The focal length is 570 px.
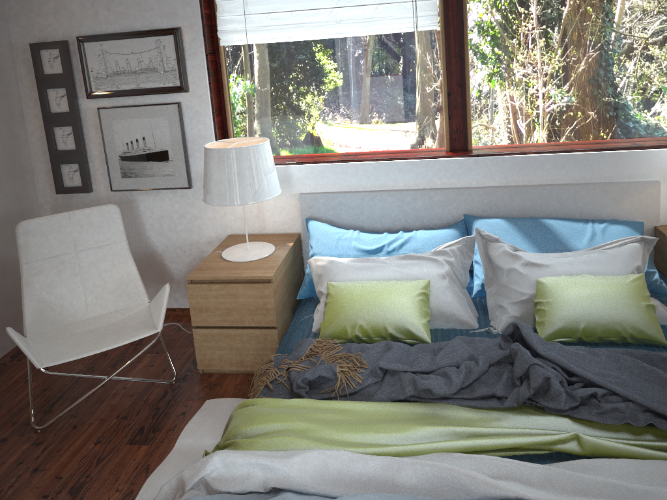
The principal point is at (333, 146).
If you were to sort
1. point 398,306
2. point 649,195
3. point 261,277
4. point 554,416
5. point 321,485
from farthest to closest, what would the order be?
point 649,195 > point 261,277 > point 398,306 > point 554,416 > point 321,485

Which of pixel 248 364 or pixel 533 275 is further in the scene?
pixel 248 364

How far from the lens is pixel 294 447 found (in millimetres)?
1667

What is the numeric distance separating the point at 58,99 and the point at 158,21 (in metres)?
0.77

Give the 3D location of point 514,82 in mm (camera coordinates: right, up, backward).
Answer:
(976, 347, -3056)

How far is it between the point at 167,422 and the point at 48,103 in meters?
1.93

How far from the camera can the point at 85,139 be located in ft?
11.1

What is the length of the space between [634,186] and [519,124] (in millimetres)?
645

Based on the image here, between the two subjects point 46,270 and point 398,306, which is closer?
point 398,306

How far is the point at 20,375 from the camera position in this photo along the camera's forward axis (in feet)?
9.63

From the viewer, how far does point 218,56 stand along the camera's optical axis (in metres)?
3.28

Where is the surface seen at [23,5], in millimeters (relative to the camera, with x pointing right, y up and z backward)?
(-1785, 815, -3275)

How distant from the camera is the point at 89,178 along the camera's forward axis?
339 cm

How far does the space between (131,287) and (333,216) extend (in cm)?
113

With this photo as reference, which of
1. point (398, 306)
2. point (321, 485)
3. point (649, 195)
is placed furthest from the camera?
point (649, 195)

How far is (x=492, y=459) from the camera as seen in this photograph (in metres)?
1.59

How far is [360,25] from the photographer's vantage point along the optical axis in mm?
3081

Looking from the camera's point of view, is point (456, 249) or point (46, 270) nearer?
point (456, 249)

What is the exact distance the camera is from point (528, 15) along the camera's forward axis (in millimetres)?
2983

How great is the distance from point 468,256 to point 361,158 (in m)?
0.81

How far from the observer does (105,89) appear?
326cm

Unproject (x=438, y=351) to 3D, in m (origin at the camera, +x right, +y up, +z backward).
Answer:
(0.39, -0.76, -2.11)

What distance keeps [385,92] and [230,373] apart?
5.48 ft
